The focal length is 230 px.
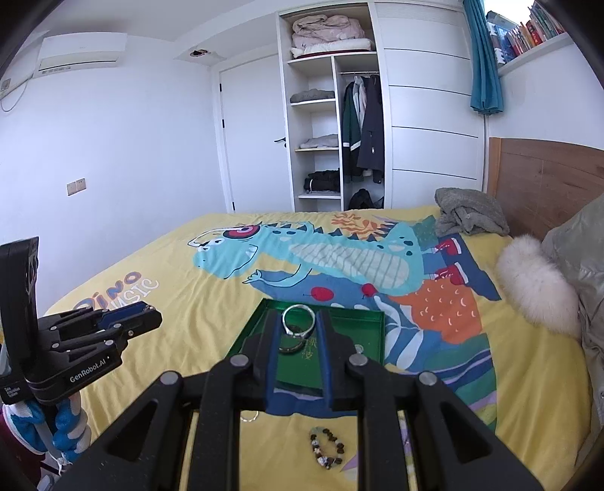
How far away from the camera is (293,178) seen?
1.724 meters

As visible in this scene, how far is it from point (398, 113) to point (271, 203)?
166.4 centimetres

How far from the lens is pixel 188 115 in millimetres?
1929

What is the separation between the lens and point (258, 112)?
2082mm

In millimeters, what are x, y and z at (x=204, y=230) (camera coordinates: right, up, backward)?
(-525, 134, -1210)

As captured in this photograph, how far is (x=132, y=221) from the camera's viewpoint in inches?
62.78

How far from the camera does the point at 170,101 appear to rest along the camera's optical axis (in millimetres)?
1649

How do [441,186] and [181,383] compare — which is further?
[441,186]

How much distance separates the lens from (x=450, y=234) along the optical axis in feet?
2.383

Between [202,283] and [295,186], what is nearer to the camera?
[202,283]

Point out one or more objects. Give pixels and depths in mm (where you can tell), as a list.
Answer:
- beaded bracelet [326, 447]
- green tray [338, 312]: 526 mm
- fluffy white cushion [535, 286]

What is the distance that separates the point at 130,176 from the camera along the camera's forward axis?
4.923 ft

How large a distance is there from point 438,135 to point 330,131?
40.75 inches

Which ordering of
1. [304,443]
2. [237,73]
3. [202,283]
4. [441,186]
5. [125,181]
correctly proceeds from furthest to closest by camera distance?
[237,73]
[125,181]
[441,186]
[202,283]
[304,443]

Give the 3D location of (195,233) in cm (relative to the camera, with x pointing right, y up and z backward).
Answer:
(-56.8, 11.5, -118.0)

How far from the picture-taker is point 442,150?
1.206 metres

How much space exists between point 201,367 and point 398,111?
5.435ft

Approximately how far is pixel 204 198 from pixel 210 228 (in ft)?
4.534
